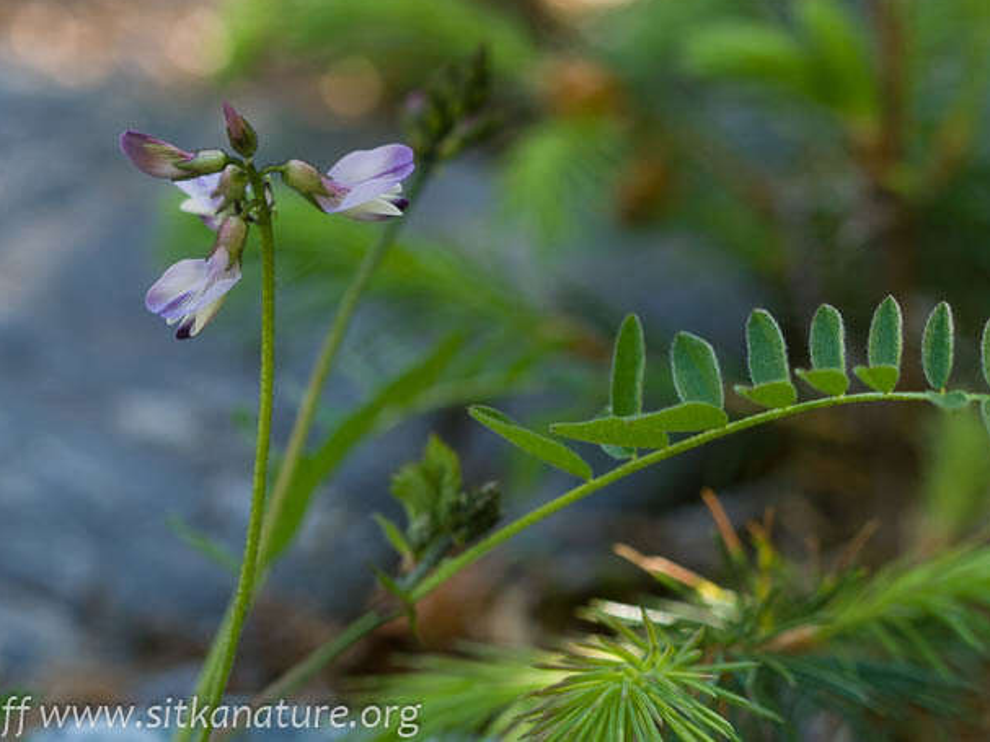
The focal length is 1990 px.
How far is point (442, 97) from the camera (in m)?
0.201
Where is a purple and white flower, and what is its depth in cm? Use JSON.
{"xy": [356, 183], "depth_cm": 16.2}
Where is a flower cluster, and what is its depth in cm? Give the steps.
Location: (245, 206)
Endpoints: (147, 294), (411, 150)
Apparent size = sqrt((411 - 147)^2 + (294 - 150)^2) = 301 px
Real size: about 2.4 cm
Depth = focal length * real size / apparent size = 1990 * 2.4 / 301 = 15.9 cm
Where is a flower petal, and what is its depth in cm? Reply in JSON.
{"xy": [374, 165], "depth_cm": 16.1}
